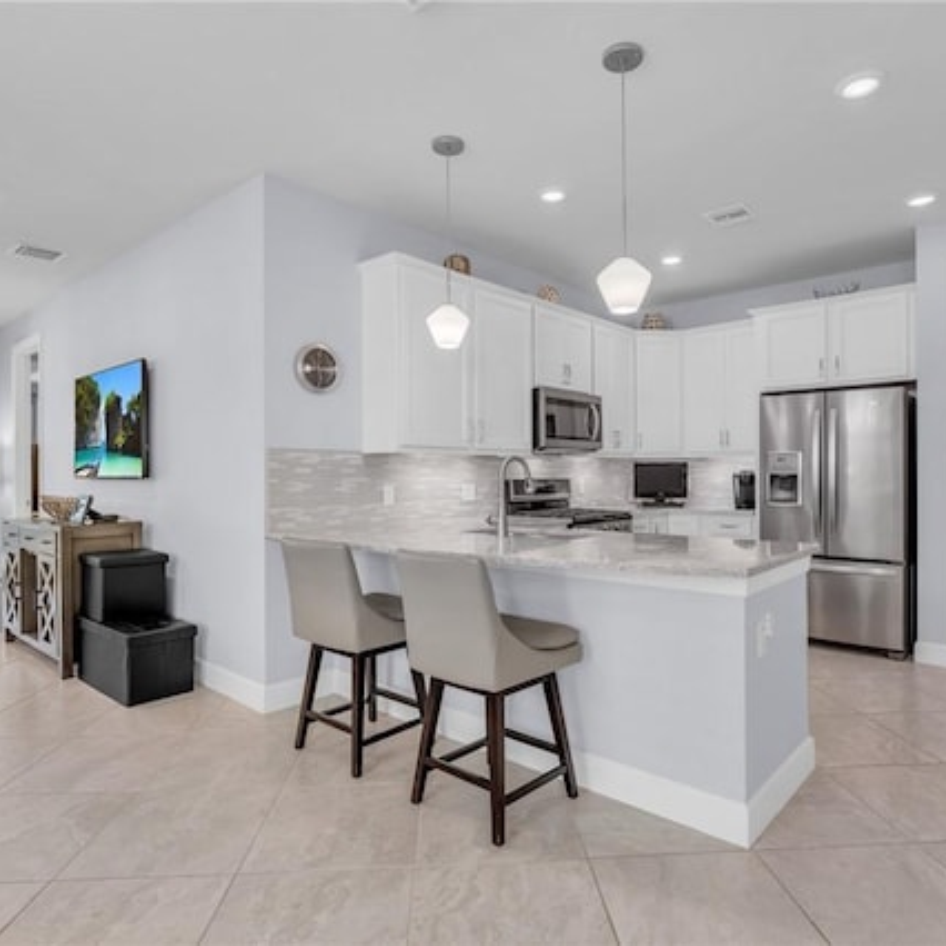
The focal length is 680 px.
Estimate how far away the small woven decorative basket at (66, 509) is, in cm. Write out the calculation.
Endpoints: (39, 508), (91, 508)
True size ≈ 34.3 cm
Apparent size = 91 - 39 = 52 px
Depth = focal length × true size / apparent size = 680 × 34.3 / 52 = 448.5 cm
